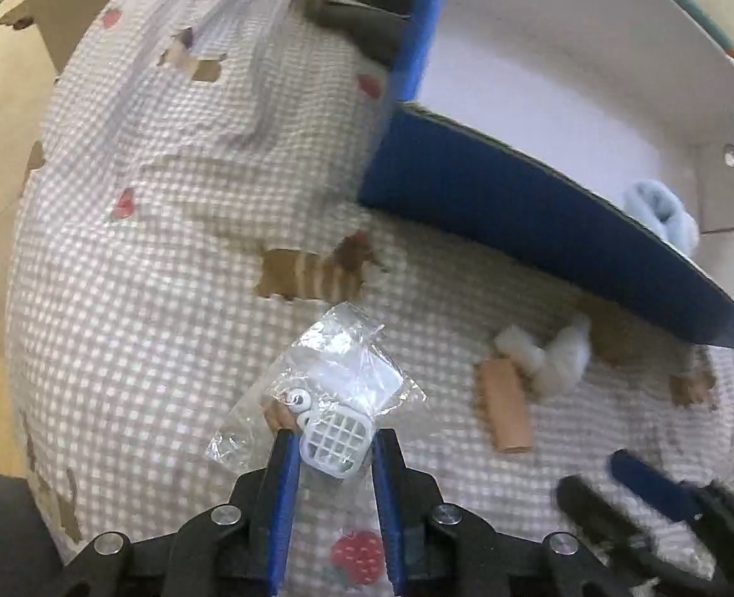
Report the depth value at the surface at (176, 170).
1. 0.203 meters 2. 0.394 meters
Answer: 1
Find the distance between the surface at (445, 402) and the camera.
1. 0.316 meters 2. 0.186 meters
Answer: 2
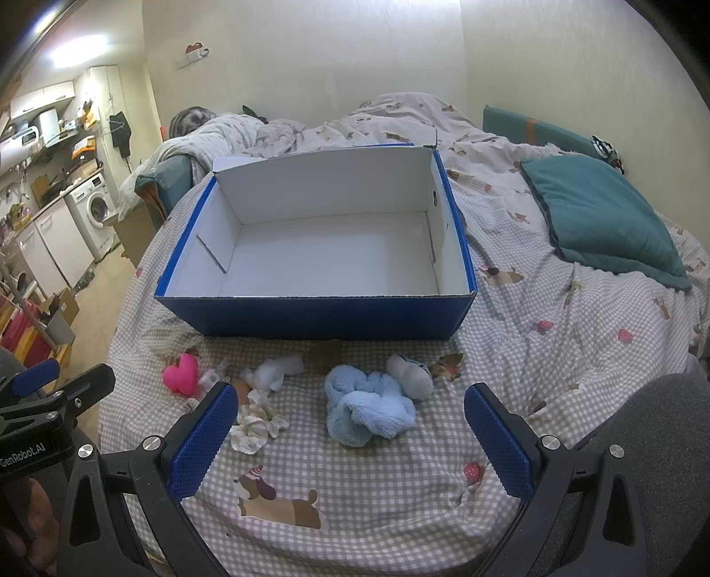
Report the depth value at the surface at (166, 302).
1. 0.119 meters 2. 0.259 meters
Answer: 2
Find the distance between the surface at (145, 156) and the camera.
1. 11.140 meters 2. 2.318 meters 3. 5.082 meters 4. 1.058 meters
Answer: 2
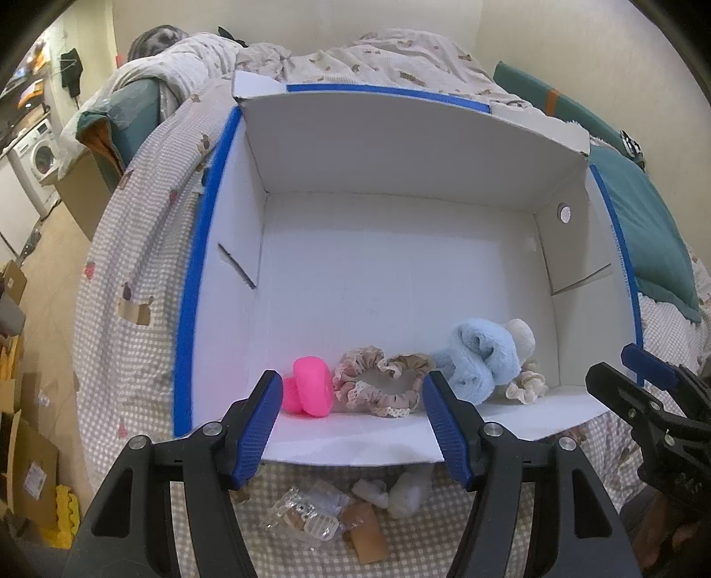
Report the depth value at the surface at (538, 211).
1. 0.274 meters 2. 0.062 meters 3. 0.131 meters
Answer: 1
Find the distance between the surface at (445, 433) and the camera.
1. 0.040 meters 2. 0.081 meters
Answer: 2
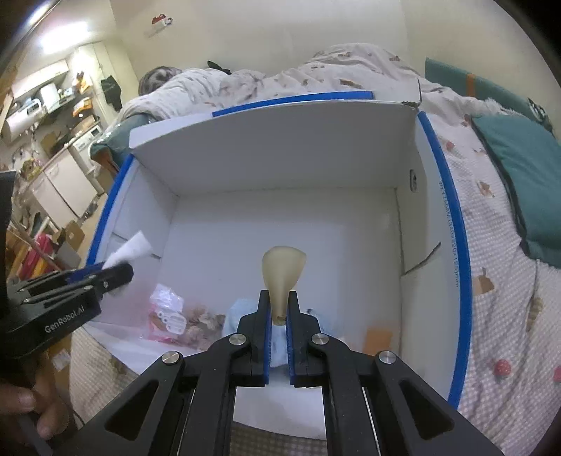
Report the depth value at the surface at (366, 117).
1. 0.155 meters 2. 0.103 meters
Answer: 1
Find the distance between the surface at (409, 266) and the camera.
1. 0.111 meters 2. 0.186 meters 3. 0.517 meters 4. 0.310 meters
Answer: 2
